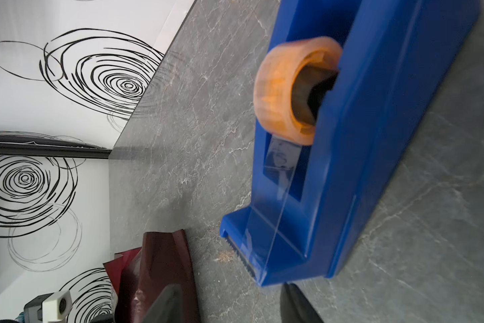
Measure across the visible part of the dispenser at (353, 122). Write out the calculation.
Physical span ≈ 8.4 cm
Edge pixels: (254, 92), (409, 140)
Apparent span = √((409 - 254)² + (140 - 92)²) = 162 px
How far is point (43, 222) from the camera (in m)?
0.750
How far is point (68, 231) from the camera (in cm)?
78.1
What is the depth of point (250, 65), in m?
0.225
